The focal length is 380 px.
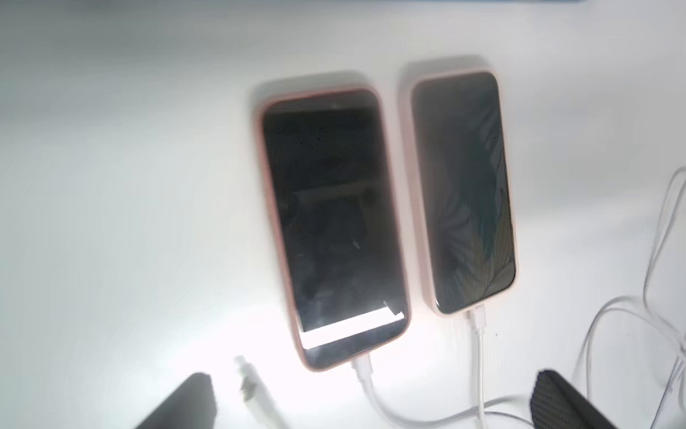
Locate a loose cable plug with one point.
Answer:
(246, 377)

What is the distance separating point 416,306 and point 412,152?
0.099 metres

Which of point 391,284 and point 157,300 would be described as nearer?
point 157,300

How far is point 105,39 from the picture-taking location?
0.176 metres

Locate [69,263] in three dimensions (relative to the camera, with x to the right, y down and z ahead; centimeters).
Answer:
(-12.6, 2.0, 18.8)

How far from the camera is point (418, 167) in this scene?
0.234m

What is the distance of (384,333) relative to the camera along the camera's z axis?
0.243 m

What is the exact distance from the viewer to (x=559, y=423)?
0.270 ft

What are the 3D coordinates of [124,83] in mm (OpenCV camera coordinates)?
(-103, -59, 182)

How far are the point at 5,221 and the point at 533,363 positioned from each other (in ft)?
1.134

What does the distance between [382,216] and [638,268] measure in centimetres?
27.9

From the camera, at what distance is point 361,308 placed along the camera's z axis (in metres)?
0.233

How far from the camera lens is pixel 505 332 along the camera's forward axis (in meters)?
0.291

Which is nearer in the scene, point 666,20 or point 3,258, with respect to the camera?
point 3,258

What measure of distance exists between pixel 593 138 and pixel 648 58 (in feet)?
0.317

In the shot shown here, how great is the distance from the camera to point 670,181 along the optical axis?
338 mm

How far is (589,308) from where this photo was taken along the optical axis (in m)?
0.321

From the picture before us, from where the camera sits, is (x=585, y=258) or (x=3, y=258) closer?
(x=3, y=258)
